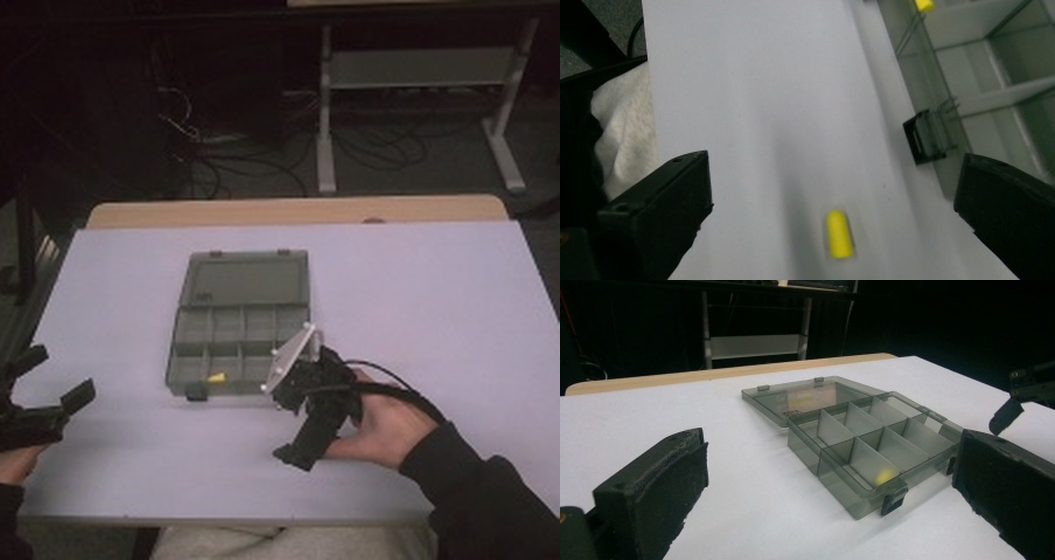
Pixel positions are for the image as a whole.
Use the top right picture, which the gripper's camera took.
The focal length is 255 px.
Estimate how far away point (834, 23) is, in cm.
17.4
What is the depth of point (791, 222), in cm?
14.9
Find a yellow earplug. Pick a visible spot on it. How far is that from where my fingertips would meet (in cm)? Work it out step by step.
Where the fingertips would meet: at (827, 154), depth ~ 11.2 cm
Yellow earplug: at (839, 233), depth ~ 13.8 cm
Ahead = object depth - fingertip depth = 13.8 - 11.2 = 2.6 cm
Right of the fingertips ~ 0.9 cm
Down from the fingertips ~ 4.5 cm
Distance = sqrt(ahead**2 + right**2 + down**2) = sqrt(2.6**2 + 0.9**2 + 4.5**2) = 5.3 cm
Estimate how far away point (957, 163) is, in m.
0.122
